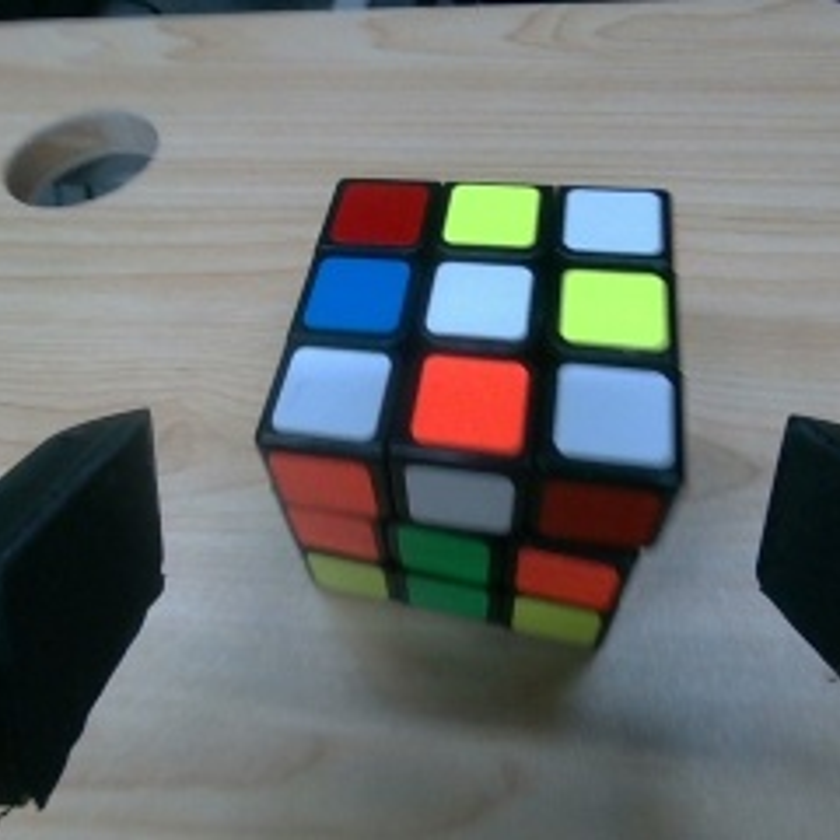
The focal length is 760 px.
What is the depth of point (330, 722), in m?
0.133
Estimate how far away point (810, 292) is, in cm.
17.7
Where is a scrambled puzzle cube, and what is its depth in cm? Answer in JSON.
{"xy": [474, 411], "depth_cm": 10.0}
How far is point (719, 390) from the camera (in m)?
0.164
